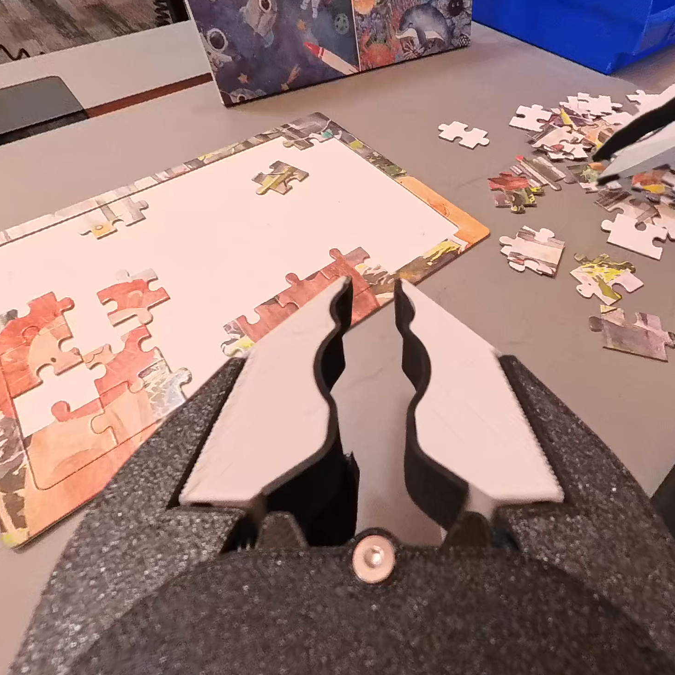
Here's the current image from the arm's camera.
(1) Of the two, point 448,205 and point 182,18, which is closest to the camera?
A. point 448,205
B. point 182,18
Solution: A. point 448,205
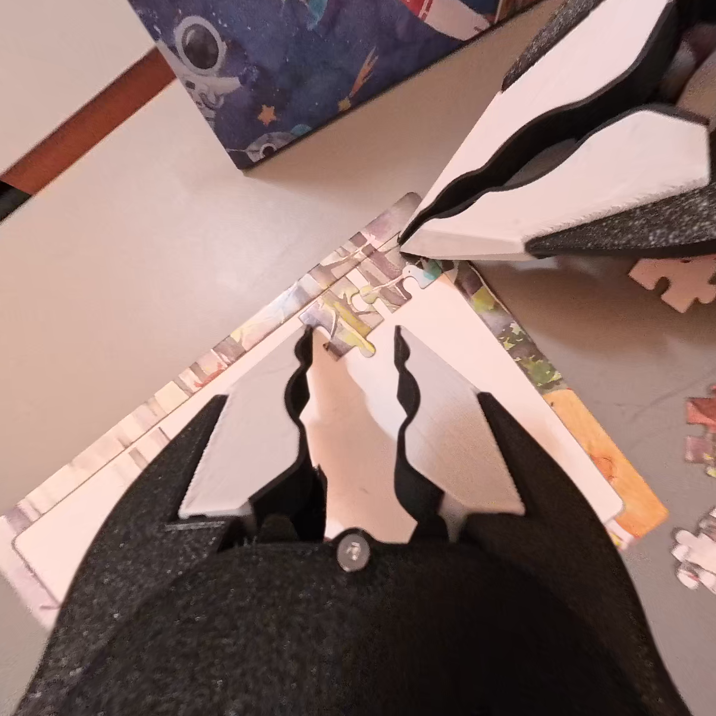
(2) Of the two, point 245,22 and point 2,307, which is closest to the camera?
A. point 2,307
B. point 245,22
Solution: B. point 245,22
